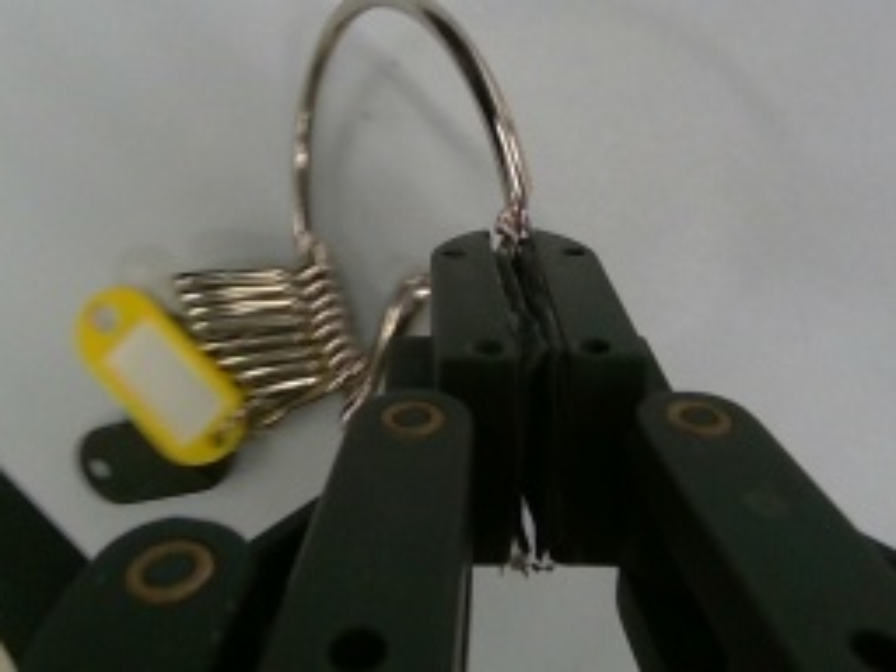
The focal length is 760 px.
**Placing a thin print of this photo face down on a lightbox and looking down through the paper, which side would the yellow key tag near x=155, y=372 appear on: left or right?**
right

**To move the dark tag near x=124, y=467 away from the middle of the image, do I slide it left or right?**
left

